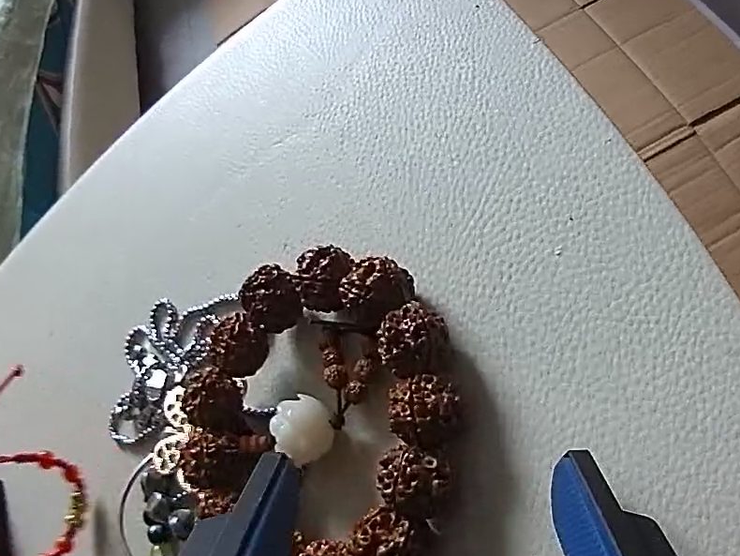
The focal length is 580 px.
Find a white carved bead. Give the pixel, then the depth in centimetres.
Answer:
(303, 429), 15 cm
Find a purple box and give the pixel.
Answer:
This image doesn't seem to have a purple box in it.
